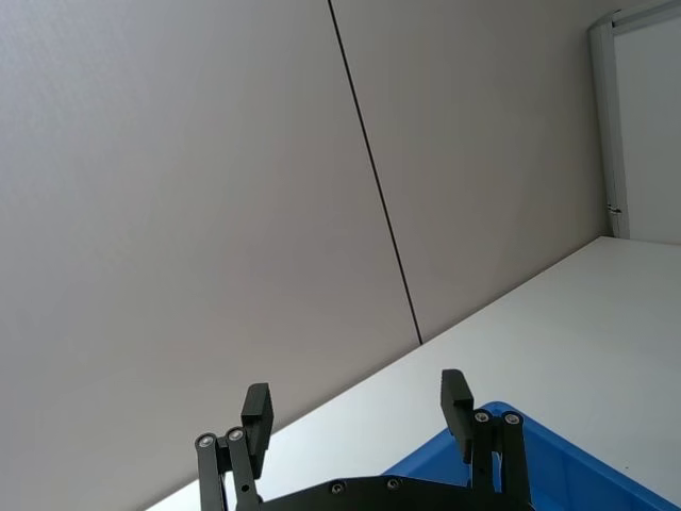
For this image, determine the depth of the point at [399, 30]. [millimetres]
The camera is 522 mm from the point at [399, 30].

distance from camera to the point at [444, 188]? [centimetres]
The point at [444, 188] sits about 59.1 cm away.

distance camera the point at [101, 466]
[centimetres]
Looks like 42.5 cm.

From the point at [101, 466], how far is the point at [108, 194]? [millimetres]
Around 278 mm, point to point.

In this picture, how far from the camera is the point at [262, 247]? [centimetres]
47.9 cm from the camera.

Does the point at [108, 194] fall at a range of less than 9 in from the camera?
no

